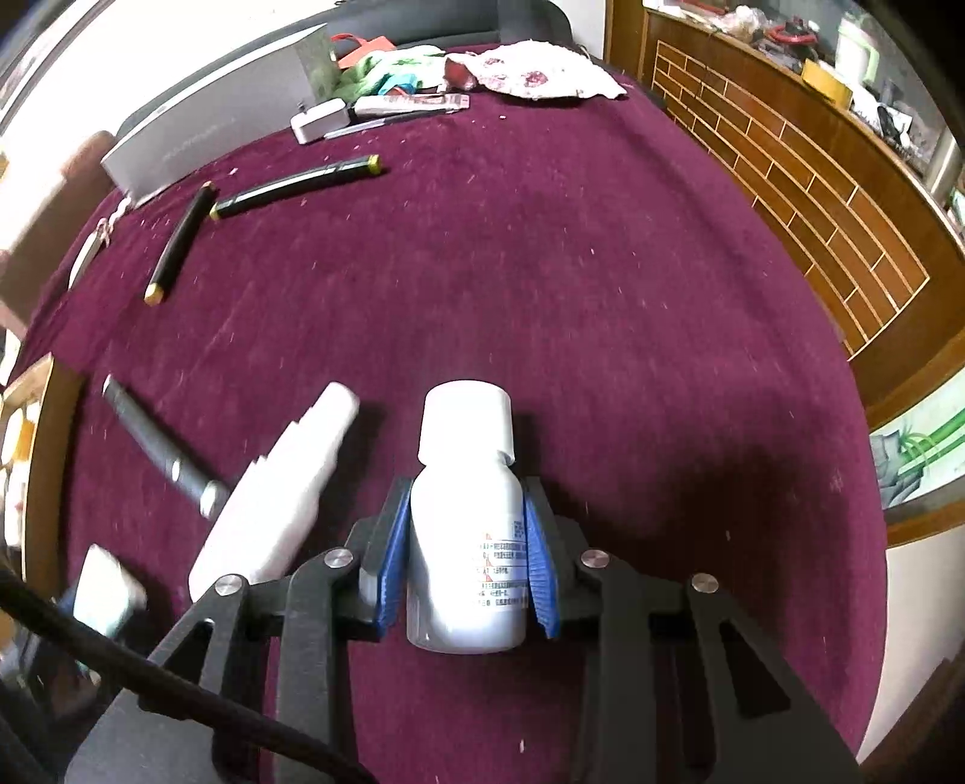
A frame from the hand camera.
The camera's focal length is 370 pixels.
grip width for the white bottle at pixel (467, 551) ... 31mm
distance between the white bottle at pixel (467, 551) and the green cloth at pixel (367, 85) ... 431mm
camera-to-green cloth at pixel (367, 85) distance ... 283mm
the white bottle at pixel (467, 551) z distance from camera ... 89mm
